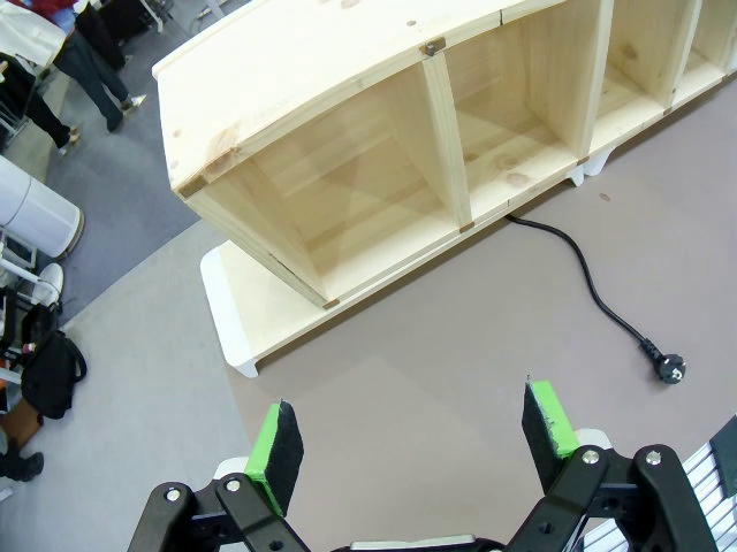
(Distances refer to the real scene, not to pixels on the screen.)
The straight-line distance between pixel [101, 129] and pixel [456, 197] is 129.7 in.
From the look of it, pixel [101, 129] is 104.1 in from the camera.
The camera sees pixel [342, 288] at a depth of 20.0 in.
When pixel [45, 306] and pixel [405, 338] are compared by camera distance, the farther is pixel [45, 306].
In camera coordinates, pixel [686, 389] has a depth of 15.6 in.
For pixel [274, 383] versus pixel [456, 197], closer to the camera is pixel [456, 197].
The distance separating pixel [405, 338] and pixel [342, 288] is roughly 4.2 in.
